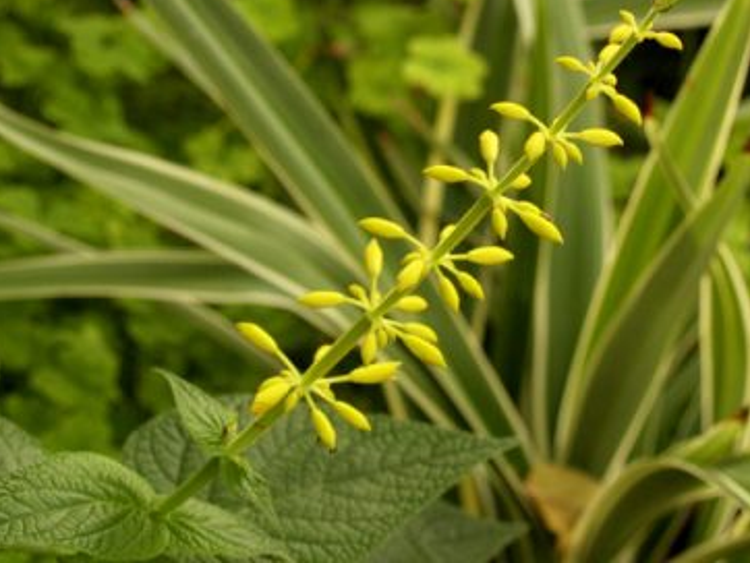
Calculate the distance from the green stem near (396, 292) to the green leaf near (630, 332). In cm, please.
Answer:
37.5 centimeters
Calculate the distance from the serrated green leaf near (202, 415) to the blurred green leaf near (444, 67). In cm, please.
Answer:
47.9 centimeters
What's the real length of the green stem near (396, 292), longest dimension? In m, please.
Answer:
0.202 meters
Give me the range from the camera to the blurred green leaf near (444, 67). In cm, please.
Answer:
109.2 centimeters
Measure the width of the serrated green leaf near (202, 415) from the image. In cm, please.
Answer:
1.2 centimeters
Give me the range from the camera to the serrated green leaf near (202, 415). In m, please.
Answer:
0.641 meters
